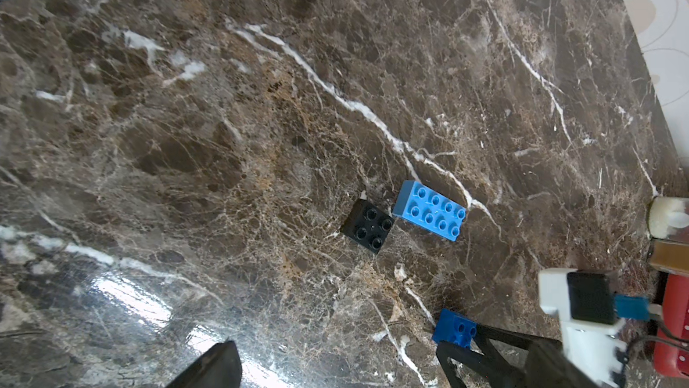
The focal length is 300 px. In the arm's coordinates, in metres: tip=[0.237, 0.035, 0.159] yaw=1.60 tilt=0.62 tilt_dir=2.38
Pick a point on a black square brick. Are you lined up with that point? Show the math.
Black square brick: at (368, 225)
Where the gripper would land if lowered straight down: (292, 251)
Error right in the image: about 0.057 m
Error up in the image: about 0.017 m
Image right, in the arm's axes = (cos(yaw), sin(yaw)) = (cos(1.60), sin(1.60)) = (-0.029, 1.000)
Image up, in the arm's axes = (-sin(yaw), cos(yaw)) = (-1.000, -0.029)
Move = error right * image right + error up * image up = 0.057 * (-0.029, 1.000) + 0.017 * (-1.000, -0.029) = (-0.019, 0.057) m
Goal = tip + move = (0.237, 0.035) + (-0.019, 0.057) = (0.218, 0.092) m
Length of the move = sqrt((-0.019)^2 + 0.057^2) = 0.060 m
Lined up (within 0.02 m)? 0.060 >= 0.02, so no
